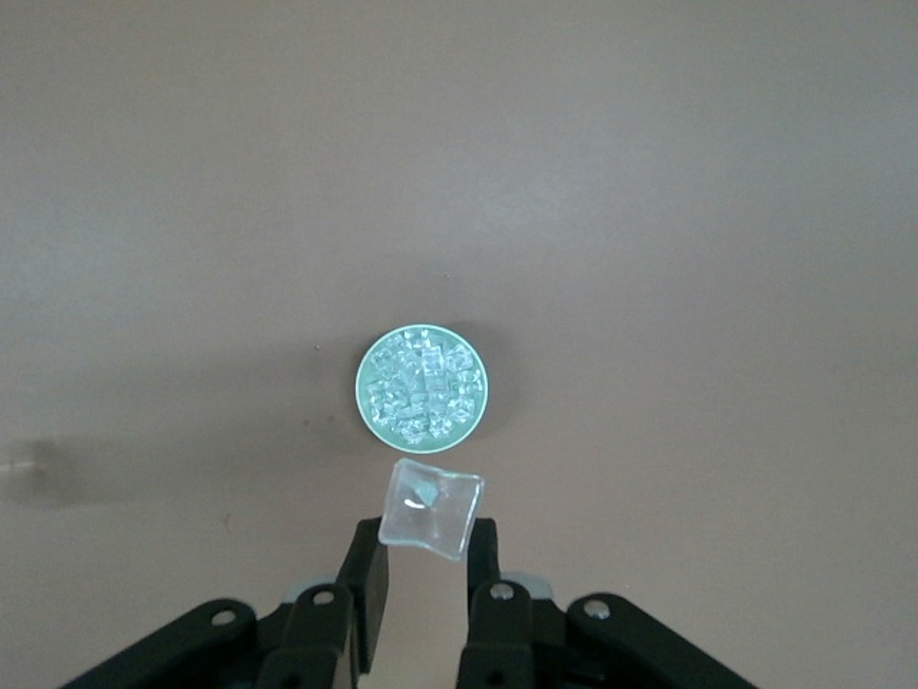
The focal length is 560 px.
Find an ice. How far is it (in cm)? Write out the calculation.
Position in the image: (432, 503)
Edge pixels: (421, 547), (440, 470)
Span in the image = sqrt((440 - 421)**2 + (547 - 470)**2) = 79 px
Physical span ~ 2.3 cm
Distance = focal length * physical span / span in the image = 560 * 2.3 / 79 = 16.3 cm
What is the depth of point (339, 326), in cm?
60.7
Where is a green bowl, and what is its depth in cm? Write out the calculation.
Position in the image: (375, 373)
Edge pixels: (356, 388), (486, 388)
Span in the image = 486 - 356 = 130 px
Physical span ~ 13.4 cm
Distance = focal length * physical span / span in the image = 560 * 13.4 / 130 = 57.7 cm
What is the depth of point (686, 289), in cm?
60.9
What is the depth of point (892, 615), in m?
0.68
